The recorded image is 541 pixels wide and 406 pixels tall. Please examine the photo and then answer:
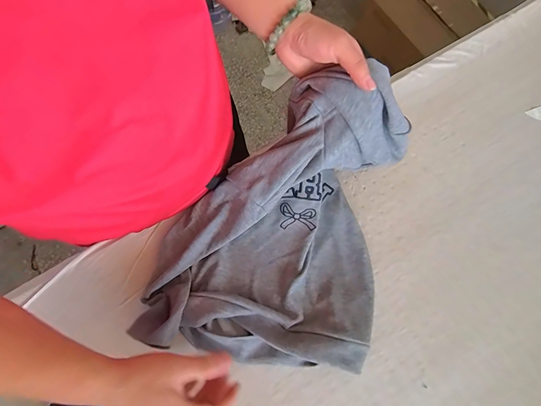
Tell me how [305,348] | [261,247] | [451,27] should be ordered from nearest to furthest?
1. [305,348]
2. [261,247]
3. [451,27]

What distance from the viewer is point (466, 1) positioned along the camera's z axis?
50.58 inches

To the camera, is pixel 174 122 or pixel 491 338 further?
pixel 491 338

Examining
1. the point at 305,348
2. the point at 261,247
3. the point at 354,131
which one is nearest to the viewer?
the point at 354,131

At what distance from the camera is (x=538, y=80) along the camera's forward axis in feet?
1.953

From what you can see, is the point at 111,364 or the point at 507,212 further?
the point at 507,212

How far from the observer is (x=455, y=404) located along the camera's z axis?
1.497 feet

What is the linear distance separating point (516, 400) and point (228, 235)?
497 mm

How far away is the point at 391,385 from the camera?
0.462 metres

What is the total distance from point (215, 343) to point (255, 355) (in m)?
0.060

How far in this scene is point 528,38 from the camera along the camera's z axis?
628 millimetres

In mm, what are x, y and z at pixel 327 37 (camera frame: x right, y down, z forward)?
(65, -189, 359)

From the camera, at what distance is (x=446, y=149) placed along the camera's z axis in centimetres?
56.3

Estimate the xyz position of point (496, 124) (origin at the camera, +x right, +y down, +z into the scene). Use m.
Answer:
(0.410, -0.142, 0.569)

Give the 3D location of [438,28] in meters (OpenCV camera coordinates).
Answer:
(0.699, -0.725, 1.306)

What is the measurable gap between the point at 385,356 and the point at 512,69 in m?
0.584

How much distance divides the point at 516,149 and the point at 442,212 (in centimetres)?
18.3

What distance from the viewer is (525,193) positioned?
53.7 centimetres

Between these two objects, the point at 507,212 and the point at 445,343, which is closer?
the point at 445,343

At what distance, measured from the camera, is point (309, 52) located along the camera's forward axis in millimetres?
365

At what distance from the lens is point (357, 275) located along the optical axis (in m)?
0.483

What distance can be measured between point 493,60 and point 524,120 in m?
0.131

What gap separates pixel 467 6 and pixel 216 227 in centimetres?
144.6
